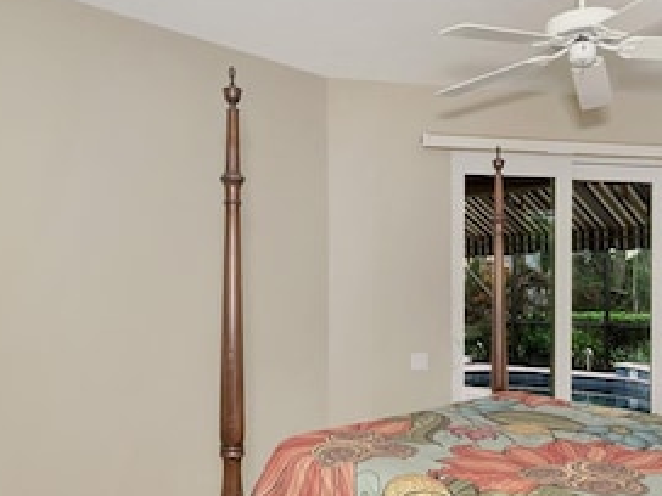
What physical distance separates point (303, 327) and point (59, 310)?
142 cm

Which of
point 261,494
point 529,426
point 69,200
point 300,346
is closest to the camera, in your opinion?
point 261,494

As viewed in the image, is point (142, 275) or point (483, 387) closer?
point (142, 275)

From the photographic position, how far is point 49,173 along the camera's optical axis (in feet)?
10.8

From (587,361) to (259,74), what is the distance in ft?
9.36

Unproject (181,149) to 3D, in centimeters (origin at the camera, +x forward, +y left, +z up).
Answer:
(376, 76, 49)

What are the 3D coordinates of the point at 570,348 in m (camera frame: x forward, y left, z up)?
(4.76, -1.60, -0.68)

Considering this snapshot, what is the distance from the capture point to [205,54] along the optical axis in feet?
12.8

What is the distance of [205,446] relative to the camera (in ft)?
12.5

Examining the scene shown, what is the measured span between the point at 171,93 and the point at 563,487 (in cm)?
278

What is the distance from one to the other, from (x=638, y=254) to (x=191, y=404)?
321 centimetres

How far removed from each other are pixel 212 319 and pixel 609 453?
229 centimetres

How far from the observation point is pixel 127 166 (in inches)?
140

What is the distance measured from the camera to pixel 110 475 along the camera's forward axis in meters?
3.43

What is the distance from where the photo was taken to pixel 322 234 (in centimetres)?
435

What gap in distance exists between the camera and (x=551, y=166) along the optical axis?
4772mm

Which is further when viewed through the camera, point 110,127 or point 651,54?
point 110,127

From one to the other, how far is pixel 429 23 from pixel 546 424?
203cm

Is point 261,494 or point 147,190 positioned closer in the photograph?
point 261,494

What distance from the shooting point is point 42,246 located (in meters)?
3.26

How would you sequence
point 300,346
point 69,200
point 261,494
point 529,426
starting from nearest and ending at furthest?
point 261,494 → point 529,426 → point 69,200 → point 300,346

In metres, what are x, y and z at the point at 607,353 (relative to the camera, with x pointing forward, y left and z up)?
(4.89, -1.90, -0.73)

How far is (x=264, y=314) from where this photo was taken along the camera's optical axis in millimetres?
4046
